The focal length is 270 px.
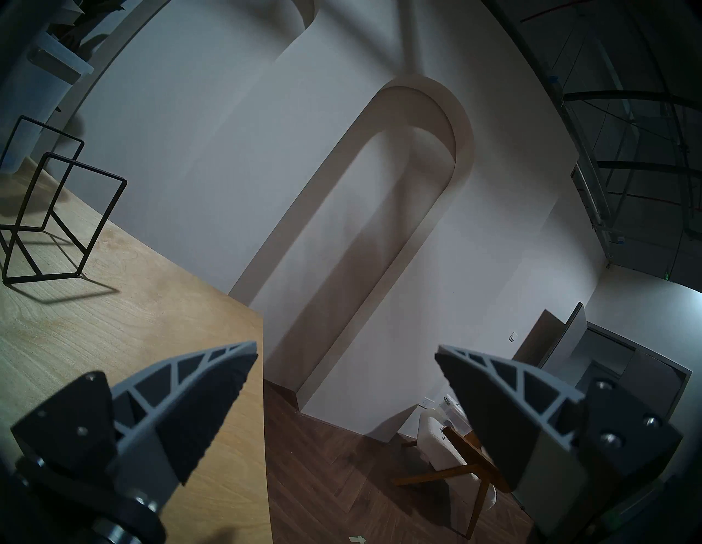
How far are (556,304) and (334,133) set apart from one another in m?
2.885

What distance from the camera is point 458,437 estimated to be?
1.504 meters

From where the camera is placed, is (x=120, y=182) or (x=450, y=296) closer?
(x=120, y=182)

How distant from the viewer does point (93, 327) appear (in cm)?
24.2

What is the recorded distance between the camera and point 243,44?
48.80 inches

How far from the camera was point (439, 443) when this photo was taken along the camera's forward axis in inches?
61.56

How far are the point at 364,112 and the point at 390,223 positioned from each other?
2.313ft

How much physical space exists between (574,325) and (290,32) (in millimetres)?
3459

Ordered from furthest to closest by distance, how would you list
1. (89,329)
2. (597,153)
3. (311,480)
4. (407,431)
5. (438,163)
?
(597,153), (407,431), (438,163), (311,480), (89,329)

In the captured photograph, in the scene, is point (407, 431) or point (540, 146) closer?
point (540, 146)

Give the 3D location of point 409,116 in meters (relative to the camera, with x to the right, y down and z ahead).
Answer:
(0.402, -0.997, 1.633)

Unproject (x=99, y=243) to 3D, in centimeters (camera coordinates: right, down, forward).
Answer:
(-40.8, -4.5, 37.7)

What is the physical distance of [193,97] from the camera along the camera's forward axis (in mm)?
1239

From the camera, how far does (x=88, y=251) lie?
276mm

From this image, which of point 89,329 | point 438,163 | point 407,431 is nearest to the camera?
point 89,329

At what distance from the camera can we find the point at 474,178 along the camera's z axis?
5.485 feet

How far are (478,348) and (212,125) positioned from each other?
2647 millimetres

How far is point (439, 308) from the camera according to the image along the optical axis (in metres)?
1.833

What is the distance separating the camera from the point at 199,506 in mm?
167

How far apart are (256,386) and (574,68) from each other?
12.435ft

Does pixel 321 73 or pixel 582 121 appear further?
pixel 582 121

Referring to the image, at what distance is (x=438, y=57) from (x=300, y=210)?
123.0 centimetres

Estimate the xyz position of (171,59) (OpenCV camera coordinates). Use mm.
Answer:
(-928, -1123, 1144)
